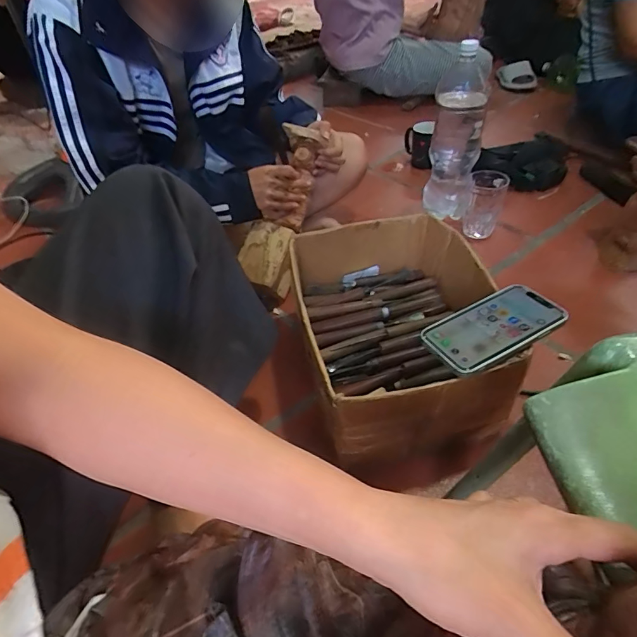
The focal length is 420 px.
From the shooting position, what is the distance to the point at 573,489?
0.805 feet

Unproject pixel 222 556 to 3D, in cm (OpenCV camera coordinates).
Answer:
(-6.4, 16.0, 28.4)

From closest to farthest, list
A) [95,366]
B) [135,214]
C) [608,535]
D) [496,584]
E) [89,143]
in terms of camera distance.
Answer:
[496,584] → [608,535] → [95,366] → [135,214] → [89,143]

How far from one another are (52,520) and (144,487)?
0.128 metres

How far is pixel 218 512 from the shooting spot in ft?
0.742

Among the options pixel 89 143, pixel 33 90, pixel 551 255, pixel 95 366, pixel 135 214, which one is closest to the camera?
pixel 95 366

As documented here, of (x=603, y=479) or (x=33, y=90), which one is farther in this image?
(x=33, y=90)

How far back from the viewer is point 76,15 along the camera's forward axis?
2.024 ft

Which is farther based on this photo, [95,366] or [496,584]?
[95,366]

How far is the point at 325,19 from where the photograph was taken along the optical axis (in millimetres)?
1599

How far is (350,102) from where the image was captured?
1.609m

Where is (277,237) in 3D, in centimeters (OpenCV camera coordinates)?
(-7.0, -14.0, 72.5)

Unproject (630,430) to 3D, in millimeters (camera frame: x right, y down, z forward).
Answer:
(193, 70, 262)

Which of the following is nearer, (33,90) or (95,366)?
(95,366)

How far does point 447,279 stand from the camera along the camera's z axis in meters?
0.681

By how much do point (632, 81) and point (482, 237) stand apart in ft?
1.955

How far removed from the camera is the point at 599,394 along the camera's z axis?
0.279m

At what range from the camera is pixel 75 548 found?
12.02 inches

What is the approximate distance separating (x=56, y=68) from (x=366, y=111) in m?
1.136

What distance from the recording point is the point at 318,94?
1.772 meters

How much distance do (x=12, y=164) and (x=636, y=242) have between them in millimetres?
1760

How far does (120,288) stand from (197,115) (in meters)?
0.619

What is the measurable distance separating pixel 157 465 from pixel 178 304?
0.528ft
